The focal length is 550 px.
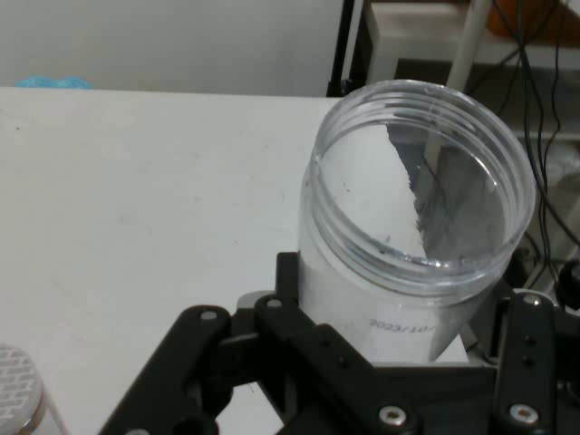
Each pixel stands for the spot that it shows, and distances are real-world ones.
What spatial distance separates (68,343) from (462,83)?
3.152 ft

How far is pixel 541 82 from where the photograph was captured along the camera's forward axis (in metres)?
1.491

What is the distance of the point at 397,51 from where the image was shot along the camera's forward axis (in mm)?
1175

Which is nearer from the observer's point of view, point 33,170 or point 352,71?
point 33,170

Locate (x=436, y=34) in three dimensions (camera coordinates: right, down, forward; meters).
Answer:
(0.310, -0.389, 1.179)

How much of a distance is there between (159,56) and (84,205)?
0.599 meters

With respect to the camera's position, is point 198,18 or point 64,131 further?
point 198,18

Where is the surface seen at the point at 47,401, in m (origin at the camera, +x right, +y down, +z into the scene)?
(-0.169, 0.128, 0.384)

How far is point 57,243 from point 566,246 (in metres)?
0.661

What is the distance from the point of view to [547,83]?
1486mm

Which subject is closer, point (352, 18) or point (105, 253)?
point (105, 253)

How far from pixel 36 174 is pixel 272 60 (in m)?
0.657

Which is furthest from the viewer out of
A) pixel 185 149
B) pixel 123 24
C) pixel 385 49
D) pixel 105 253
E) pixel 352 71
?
pixel 352 71

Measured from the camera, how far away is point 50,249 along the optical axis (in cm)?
57.9

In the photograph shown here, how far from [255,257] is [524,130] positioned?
3.283 feet

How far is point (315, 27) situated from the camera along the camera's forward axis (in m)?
1.145

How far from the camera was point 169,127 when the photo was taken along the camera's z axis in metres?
0.738

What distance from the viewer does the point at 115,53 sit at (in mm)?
1111

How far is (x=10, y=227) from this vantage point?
0.596 m

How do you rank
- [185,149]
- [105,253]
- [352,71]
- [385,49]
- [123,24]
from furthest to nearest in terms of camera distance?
1. [352,71]
2. [385,49]
3. [123,24]
4. [185,149]
5. [105,253]

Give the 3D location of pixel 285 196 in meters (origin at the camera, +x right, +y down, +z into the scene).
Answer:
(-0.007, -0.025, 0.664)

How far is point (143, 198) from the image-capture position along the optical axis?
64.2cm

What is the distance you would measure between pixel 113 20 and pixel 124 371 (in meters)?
0.780
